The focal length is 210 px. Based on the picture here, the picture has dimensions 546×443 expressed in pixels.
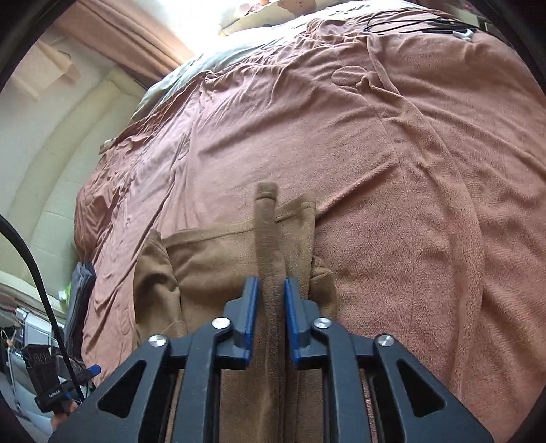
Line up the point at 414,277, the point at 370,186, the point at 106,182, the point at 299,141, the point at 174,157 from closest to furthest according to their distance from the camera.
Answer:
the point at 414,277 → the point at 370,186 → the point at 299,141 → the point at 174,157 → the point at 106,182

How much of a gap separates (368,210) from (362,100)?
14.8cm

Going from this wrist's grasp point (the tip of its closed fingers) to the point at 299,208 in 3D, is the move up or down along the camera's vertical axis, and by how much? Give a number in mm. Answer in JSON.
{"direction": "up", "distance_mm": 56}

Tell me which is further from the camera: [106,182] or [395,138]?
[106,182]

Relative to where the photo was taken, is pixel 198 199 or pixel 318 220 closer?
pixel 318 220

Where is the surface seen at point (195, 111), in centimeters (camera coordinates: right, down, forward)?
(-22.4, -34.5, 52.0)

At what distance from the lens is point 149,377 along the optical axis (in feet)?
0.168

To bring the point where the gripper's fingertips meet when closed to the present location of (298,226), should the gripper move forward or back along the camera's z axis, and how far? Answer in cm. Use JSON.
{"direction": "forward", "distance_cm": 3.7}

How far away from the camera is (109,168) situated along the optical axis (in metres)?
0.729

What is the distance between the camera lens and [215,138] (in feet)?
1.142

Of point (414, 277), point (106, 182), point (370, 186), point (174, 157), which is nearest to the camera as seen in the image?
point (414, 277)

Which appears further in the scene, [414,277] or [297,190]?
[297,190]

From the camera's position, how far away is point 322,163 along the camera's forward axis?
19.6cm

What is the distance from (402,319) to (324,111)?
0.754ft

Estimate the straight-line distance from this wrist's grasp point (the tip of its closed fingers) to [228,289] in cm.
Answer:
6.0

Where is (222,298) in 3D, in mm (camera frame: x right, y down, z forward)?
(-43, 56, 175)

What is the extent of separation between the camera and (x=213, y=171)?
30.5 cm

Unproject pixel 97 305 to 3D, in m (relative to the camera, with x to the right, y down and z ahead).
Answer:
(-0.493, 0.204, 0.427)

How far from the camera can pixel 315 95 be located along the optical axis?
0.788 feet

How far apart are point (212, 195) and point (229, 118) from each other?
0.174 metres

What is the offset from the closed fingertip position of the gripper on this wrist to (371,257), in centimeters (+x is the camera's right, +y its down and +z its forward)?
(6.5, -1.9, 0.5)

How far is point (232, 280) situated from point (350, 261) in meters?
0.094

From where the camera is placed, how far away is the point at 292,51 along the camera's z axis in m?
0.359

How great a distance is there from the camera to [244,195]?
0.788 ft

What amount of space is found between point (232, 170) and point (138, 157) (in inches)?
26.26

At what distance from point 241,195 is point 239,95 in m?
0.255

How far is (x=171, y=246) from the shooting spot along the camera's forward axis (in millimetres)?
239
